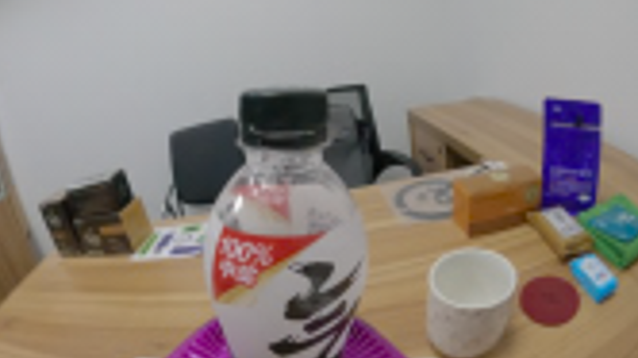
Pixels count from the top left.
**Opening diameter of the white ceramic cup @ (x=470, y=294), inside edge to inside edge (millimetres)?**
84 millimeters.

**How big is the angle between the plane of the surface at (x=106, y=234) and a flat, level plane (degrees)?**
87 deg.

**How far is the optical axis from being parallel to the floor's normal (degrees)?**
69 deg.

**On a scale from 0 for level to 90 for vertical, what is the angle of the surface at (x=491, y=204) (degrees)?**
87 deg.

